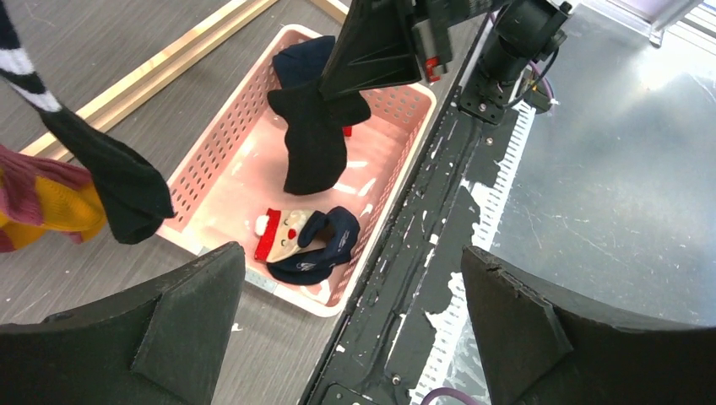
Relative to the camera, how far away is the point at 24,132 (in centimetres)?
43.1

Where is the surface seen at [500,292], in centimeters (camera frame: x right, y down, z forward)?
(4.2, 2.6, 10.8)

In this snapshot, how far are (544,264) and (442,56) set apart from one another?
1.174ft

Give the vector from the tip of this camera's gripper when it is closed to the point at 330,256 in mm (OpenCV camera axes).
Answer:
(-27, 38, 244)

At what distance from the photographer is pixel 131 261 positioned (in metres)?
0.403

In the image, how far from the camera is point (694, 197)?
1.861 ft

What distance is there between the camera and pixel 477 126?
21.29 inches

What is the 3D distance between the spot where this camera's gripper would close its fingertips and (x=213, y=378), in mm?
67

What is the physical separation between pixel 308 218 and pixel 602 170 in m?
0.455

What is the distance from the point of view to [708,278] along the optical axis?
522 millimetres

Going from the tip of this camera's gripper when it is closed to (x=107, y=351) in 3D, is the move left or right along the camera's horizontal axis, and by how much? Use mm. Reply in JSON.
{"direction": "left", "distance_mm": 44}

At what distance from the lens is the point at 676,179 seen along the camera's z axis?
574mm

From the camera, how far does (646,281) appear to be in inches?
19.81

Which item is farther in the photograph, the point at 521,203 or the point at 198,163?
the point at 521,203

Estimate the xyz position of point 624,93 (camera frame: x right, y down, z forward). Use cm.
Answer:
(45.7, -19.1, 61.8)

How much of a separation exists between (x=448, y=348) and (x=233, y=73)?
1.494 feet

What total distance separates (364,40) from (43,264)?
1.338 ft

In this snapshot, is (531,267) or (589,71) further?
(589,71)

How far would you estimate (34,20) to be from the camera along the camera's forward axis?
479 mm

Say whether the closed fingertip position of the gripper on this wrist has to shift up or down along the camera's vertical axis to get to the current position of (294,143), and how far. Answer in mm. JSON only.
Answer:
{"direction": "up", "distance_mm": 72}

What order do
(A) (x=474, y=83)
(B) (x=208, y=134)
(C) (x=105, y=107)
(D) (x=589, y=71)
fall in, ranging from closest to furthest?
(B) (x=208, y=134) → (C) (x=105, y=107) → (A) (x=474, y=83) → (D) (x=589, y=71)

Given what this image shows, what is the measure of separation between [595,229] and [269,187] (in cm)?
45.7

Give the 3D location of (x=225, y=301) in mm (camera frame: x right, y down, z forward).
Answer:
(-46, 34, 126)

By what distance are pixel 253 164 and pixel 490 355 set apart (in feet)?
1.306

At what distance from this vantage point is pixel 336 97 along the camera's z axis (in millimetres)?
288

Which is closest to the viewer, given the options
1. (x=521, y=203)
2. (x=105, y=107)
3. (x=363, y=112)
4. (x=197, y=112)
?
(x=363, y=112)

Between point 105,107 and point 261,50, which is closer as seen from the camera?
point 105,107
